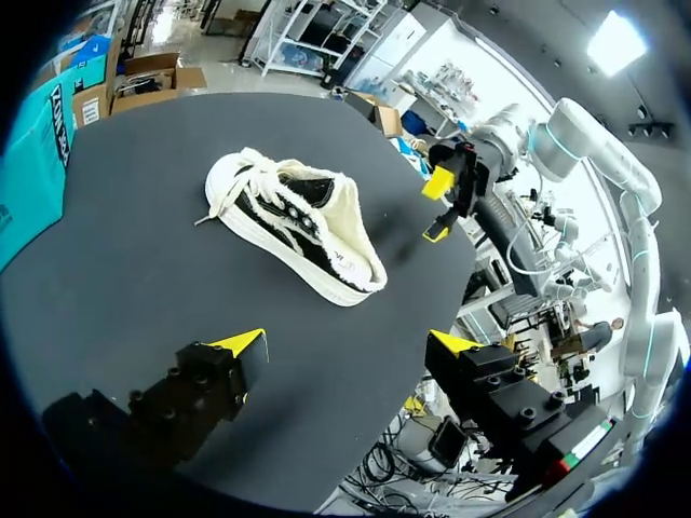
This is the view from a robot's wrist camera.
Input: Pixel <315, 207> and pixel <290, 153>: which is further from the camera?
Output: pixel <290, 153>
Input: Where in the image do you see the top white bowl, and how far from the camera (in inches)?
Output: Not in the image
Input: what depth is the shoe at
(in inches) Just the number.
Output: 8.6
